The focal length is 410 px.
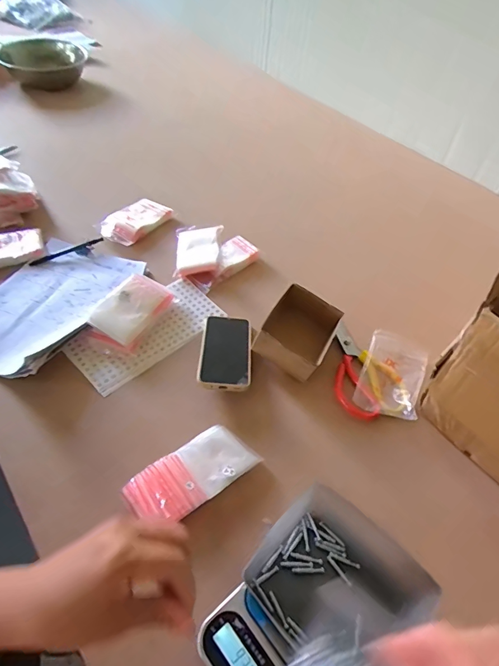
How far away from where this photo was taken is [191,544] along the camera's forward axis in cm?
48.2

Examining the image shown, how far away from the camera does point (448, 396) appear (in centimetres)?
54.7

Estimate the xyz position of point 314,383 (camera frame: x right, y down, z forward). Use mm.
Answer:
(103, 79, 650)

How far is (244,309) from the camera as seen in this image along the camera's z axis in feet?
2.779

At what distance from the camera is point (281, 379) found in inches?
25.37

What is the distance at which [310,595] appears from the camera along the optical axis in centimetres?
42.5

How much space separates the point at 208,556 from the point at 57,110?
4.622ft

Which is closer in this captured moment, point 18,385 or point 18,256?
point 18,385

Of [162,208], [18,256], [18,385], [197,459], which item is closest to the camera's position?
[197,459]

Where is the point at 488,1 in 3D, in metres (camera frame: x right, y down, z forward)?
(0.540, -0.750, 0.933)

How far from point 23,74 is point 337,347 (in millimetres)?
1337

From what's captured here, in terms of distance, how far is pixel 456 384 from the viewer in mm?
528

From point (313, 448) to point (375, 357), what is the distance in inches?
7.08

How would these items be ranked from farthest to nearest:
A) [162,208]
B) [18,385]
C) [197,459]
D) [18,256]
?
[162,208]
[18,256]
[18,385]
[197,459]

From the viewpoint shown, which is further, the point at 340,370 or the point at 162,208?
the point at 162,208

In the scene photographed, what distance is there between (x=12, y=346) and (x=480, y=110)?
1164mm

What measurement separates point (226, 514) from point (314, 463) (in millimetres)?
143

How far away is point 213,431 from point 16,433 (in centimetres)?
28.7

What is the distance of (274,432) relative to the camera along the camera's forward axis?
0.584 m

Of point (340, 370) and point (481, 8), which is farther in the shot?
point (481, 8)

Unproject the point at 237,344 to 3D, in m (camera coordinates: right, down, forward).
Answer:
(-0.019, 0.018, 0.637)

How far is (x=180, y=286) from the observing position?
75.8cm

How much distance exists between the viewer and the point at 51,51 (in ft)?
4.350
